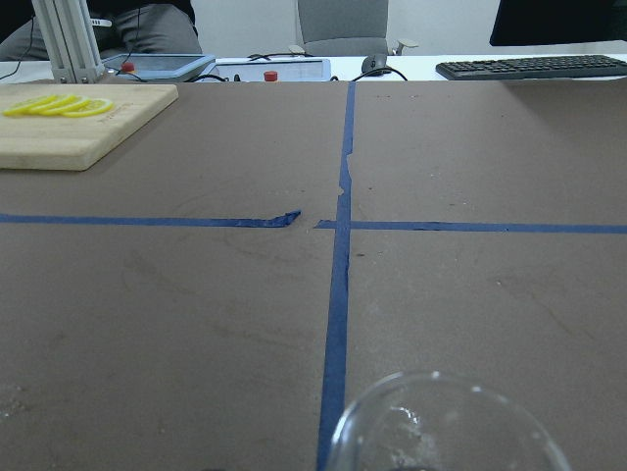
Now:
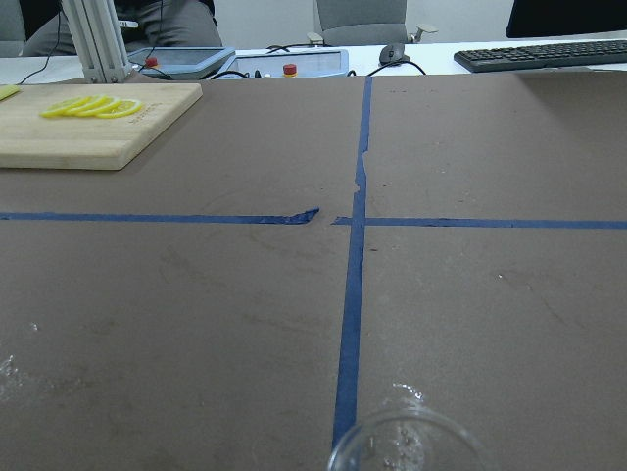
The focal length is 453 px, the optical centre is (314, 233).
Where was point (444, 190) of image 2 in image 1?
[433, 193]
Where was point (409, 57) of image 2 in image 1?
[392, 68]
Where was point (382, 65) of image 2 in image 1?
[364, 74]
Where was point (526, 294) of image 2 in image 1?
[528, 303]
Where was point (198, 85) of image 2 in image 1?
[174, 87]
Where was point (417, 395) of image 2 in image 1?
[416, 420]
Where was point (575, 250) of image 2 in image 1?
[576, 256]
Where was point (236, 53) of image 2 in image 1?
[216, 61]
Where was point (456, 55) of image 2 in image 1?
[437, 66]
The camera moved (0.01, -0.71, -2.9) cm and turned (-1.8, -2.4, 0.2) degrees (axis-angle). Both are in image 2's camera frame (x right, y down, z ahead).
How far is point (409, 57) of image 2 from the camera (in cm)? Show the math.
Same point in image 1: (392, 68)
Lens distortion: small
Without the rotation = (392, 68) rotated by (1.8, 2.4, -0.2) degrees = (412, 50)
Parallax in y = 50 − 57 = -7 px, too small to triangulate
Depth ≈ 113.9 cm
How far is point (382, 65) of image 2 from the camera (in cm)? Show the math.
Same point in image 1: (364, 74)
Lens distortion: small
Without the rotation = (364, 74) rotated by (1.8, 2.4, -0.2) degrees = (383, 57)
Parallax in y = 57 − 65 = -8 px, too small to triangulate
Depth ≈ 111.0 cm
